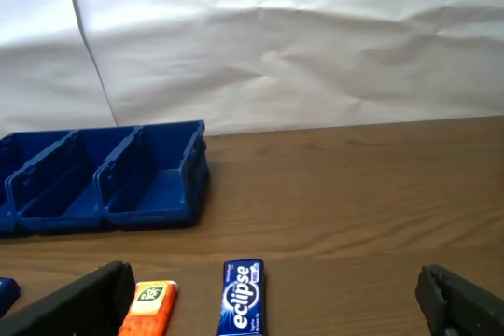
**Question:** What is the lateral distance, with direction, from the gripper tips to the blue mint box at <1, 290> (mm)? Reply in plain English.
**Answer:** The lateral shift required before the jaws line up with the blue mint box at <1, 290> is 260 mm left.

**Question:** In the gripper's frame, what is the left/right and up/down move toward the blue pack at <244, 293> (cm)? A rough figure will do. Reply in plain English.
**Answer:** The alignment correction needed for the blue pack at <244, 293> in the gripper's own frame is 3 cm left and 14 cm down.

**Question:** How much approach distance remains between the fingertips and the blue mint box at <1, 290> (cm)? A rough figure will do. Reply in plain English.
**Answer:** Measured along the approach axis, the fingertips are short of the blue mint box at <1, 290> by 12 cm.

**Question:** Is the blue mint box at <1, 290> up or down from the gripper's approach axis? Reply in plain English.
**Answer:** In gripper coordinates, pointing straight at the blue mint box at <1, 290> requires the gripper to move down.

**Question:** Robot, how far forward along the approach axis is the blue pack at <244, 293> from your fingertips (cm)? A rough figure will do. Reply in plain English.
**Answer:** Measured along the approach axis, the fingertips are short of the blue pack at <244, 293> by 11 cm.

